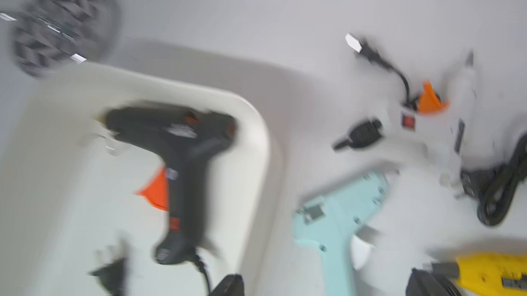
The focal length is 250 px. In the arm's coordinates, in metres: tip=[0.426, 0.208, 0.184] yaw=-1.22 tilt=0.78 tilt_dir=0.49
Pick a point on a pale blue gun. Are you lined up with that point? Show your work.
Pale blue gun: at (332, 217)
Going straight down, the gripper lands at: (321, 242)
Gap right in the picture ≈ 0.011 m
Gap up in the picture ≈ 0.021 m
Picture right, in the arm's axes = (cos(yaw), sin(yaw)) = (cos(-1.22), sin(-1.22)) = (0.344, -0.939)
Picture up, in the arm's axes = (-sin(yaw), cos(yaw)) = (0.939, 0.344)
Move = gap right × picture right + gap up × picture up = 0.011 × (0.344, -0.939) + 0.021 × (0.939, 0.344) = (0.024, -0.003) m
New position = tip + move = (0.426, 0.208) + (0.024, -0.003) = (0.450, 0.205) m
Distance to move = √(0.024² + (-0.003)²) = 0.024 m
Lined up (within 0.02 m)? 0.024 ≥ 0.02, so no
